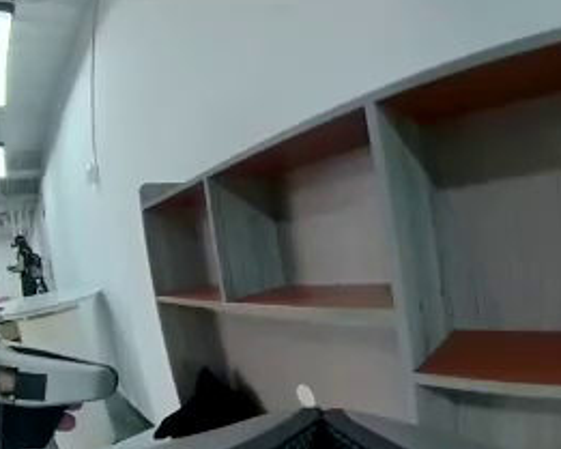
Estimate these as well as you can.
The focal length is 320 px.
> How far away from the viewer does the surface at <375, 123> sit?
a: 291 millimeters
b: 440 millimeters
a
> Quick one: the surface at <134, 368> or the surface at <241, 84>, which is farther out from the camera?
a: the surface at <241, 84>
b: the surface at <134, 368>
b
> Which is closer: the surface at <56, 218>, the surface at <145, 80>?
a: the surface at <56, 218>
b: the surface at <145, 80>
b
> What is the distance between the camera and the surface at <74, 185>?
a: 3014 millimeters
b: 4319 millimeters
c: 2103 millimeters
c
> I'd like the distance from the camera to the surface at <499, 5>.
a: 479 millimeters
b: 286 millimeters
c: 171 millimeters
b
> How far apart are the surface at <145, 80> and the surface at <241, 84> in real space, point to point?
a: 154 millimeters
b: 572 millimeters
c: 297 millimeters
b
